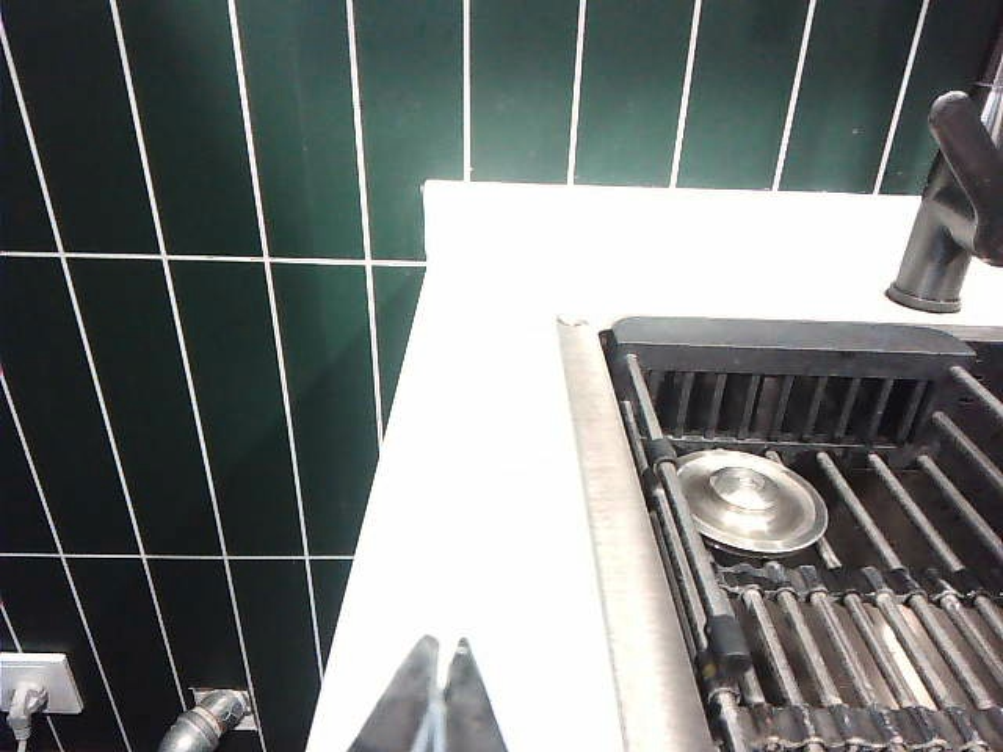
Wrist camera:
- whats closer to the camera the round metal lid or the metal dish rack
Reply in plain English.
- The round metal lid and the metal dish rack differ in depth, and the closer of them is the metal dish rack.
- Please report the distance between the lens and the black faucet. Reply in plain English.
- The estimated depth of the black faucet from the camera is 0.433 metres.
